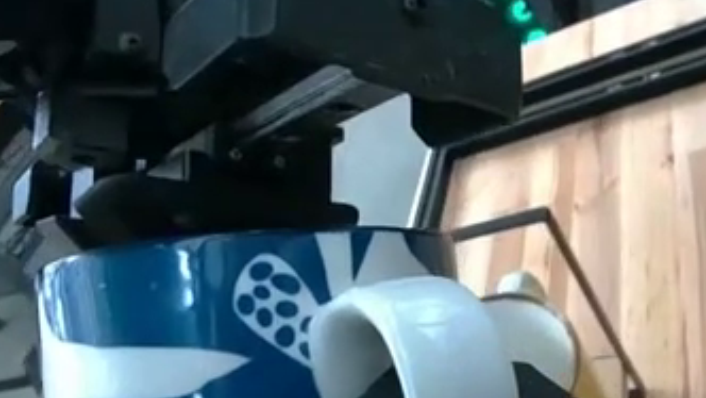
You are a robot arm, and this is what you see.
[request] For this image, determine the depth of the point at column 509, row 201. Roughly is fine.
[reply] The point at column 509, row 201 lies at roughly 68 centimeters from the camera.
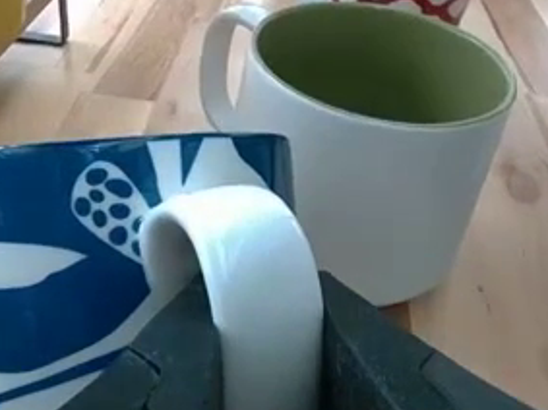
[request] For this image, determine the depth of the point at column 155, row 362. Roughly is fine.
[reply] The point at column 155, row 362 lies at roughly 7 centimeters from the camera.
